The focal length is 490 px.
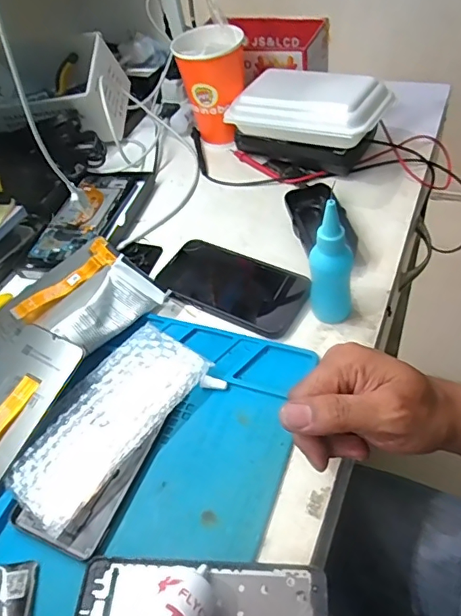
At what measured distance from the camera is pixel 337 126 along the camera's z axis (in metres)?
0.505

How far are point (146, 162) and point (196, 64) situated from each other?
0.147 m

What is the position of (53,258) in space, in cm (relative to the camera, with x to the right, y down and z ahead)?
(-19.5, -5.4, 53.8)

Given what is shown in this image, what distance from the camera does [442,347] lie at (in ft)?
4.379

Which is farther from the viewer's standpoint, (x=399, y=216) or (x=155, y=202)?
(x=155, y=202)

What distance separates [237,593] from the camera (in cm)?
30.9

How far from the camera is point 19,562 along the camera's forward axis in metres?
0.344

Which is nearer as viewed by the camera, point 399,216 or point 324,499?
point 324,499

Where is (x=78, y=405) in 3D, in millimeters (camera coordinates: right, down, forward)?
(-124, 80, 400)

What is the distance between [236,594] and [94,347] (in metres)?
0.236

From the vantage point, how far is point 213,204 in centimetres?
59.0

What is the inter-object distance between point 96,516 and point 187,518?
69mm

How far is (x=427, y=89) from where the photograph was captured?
668 millimetres

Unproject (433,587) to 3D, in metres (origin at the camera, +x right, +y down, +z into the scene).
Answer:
(0.192, 0.265, 0.463)

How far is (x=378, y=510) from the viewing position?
0.513 metres

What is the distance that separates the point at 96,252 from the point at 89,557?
0.287 meters

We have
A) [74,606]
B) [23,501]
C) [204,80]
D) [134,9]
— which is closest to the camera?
[74,606]

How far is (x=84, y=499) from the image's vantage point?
36.2 centimetres

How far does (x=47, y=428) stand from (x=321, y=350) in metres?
0.238

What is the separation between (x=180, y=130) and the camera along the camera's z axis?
687mm

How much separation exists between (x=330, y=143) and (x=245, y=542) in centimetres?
40.0

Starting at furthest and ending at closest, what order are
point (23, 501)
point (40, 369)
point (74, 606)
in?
point (40, 369), point (23, 501), point (74, 606)

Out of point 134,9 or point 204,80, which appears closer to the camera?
point 204,80
